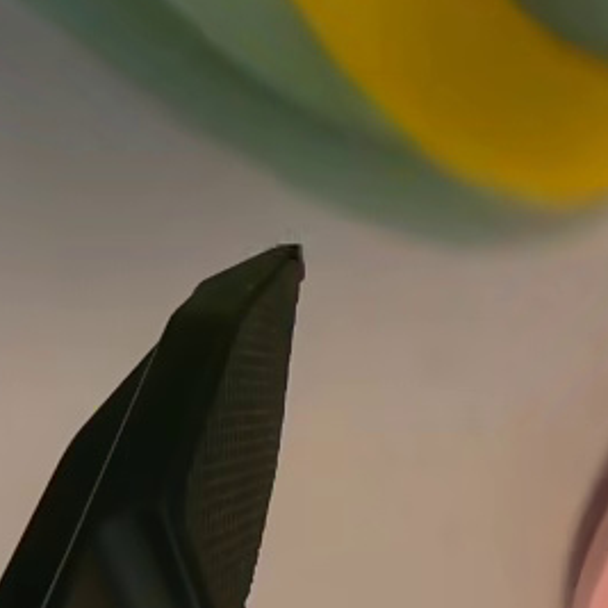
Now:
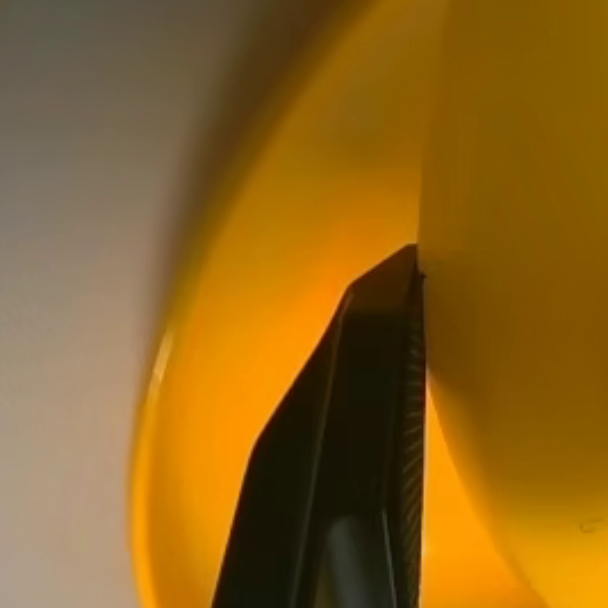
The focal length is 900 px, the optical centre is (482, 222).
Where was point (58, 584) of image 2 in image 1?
out of view
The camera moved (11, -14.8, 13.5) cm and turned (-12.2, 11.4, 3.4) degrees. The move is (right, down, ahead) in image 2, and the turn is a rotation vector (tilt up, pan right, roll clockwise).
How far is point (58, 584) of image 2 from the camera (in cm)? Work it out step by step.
Same point in image 1: out of view, so can't triangulate
Depth by eye ≈ 15.4 cm
